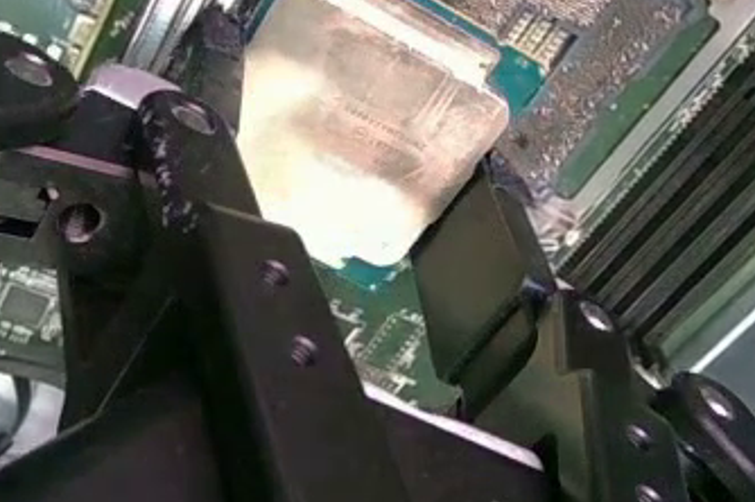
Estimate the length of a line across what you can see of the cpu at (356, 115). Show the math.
Real size ≈ 4.3 cm
Edge pixels: (247, 43), (462, 185)
Size in pixels = √((462 − 247)² + (185 − 43)²) = 258 px
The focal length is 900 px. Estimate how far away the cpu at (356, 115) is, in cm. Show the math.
Distance = focal length × real size / size in pixels = 900 × 4.3 / 258 = 15.0 cm
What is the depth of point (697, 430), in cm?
10.8
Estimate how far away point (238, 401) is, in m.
0.072
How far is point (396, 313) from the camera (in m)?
0.237
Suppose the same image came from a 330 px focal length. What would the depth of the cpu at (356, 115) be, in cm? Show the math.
Distance = focal length × real size / size in pixels = 330 × 4.3 / 258 = 5.5 cm
